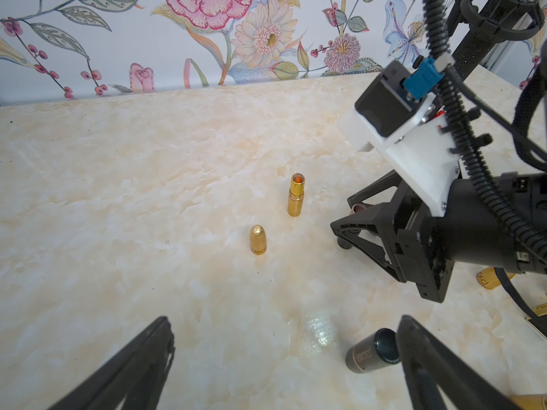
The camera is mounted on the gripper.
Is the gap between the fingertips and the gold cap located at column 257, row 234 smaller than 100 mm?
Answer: no
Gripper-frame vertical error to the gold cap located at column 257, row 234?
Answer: down by 53 mm
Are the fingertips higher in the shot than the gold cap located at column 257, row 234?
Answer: no
